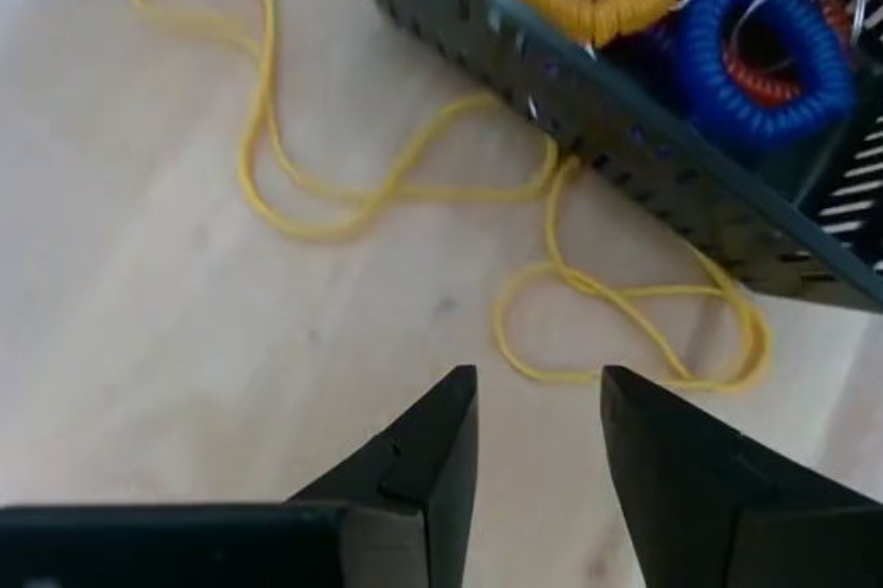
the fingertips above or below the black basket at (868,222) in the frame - below
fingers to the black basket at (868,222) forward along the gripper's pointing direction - 29 mm
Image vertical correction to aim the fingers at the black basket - up
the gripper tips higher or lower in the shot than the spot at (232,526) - higher
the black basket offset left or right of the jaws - right 79 mm
